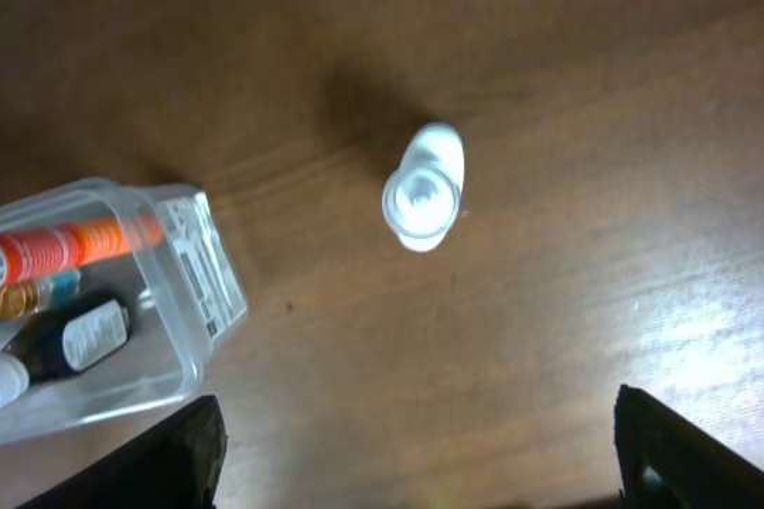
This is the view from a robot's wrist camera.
How far is the printed label seen at (95, 334) from my fingertips (meters)? Format: JSON Answer: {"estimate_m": 0.322}
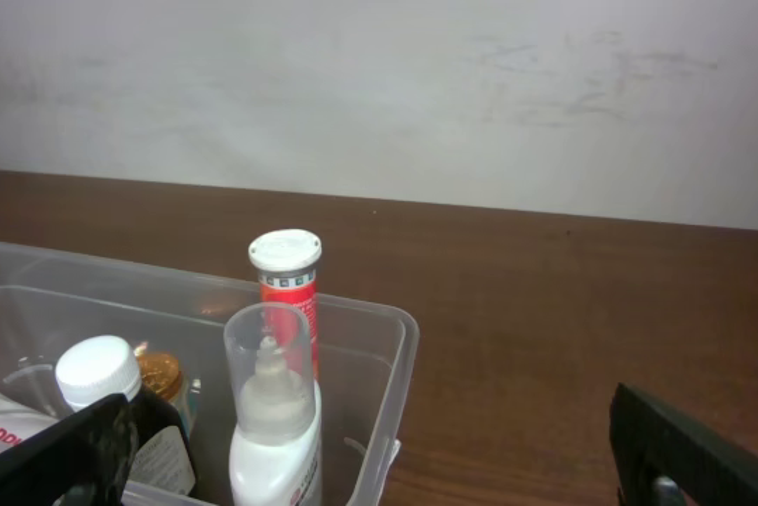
How far is the printed label seen at (163, 470) from my fingertips (meters)? Format: JSON Answer: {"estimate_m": 0.177}
